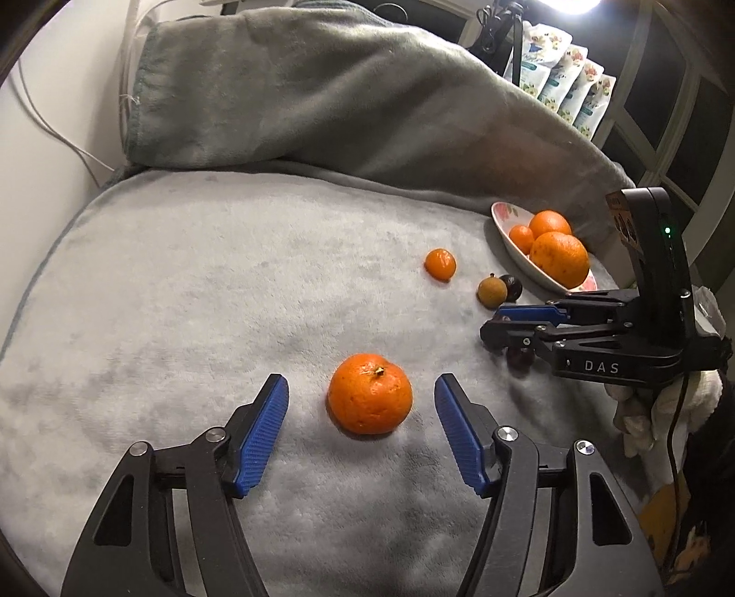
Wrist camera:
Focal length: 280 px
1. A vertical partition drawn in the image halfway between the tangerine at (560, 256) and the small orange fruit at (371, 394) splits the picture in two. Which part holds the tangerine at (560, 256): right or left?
right
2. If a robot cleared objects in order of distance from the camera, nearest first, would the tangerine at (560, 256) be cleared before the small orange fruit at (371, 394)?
no
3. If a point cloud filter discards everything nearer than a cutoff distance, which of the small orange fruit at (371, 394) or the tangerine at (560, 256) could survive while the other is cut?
the tangerine
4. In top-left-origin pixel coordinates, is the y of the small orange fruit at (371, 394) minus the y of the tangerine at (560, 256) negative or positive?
positive
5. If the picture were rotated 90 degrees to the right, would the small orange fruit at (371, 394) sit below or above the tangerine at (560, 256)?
above
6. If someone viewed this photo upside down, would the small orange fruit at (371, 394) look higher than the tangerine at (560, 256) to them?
yes
